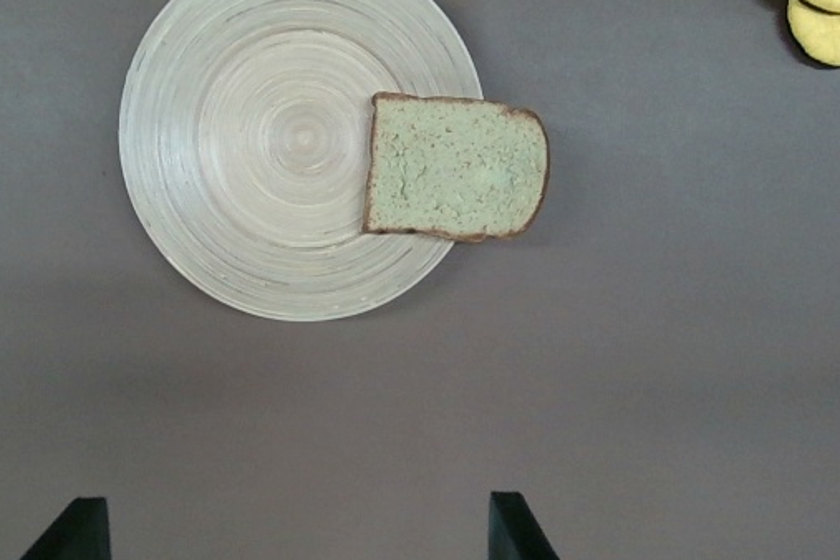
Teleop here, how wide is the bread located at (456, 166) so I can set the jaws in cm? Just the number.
14.1
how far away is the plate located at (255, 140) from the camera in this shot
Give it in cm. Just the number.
55.0
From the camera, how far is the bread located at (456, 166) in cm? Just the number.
50.5
